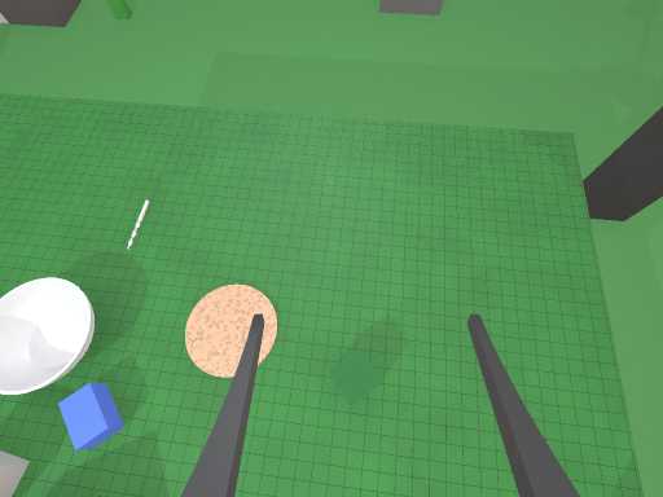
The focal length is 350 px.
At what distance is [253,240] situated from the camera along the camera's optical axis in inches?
17.28

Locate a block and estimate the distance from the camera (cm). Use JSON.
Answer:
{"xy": [91, 416], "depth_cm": 33.8}

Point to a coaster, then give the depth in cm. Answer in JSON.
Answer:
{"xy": [228, 328], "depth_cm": 39.2}

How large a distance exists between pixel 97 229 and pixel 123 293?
10.0cm

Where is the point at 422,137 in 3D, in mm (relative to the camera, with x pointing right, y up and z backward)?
(128, 155, -495)

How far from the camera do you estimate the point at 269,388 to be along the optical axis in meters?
0.369

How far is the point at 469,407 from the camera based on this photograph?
0.356 meters

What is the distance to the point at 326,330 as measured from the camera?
0.391 m

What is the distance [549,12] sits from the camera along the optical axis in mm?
1605

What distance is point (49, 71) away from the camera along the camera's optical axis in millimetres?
1545

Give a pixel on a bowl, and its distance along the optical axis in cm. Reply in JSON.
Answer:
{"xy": [42, 333], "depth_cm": 39.6}

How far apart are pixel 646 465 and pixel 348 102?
4.739ft

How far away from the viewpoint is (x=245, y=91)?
1.463 metres

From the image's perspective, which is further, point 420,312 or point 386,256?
point 386,256

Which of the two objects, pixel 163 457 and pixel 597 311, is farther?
pixel 597 311

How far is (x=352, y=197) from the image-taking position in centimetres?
46.0

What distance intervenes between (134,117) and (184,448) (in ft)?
1.497

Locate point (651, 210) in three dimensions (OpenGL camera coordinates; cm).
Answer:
(107.3, 12.8, -118.6)

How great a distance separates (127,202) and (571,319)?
1.821 ft

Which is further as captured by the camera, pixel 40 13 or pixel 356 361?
pixel 40 13
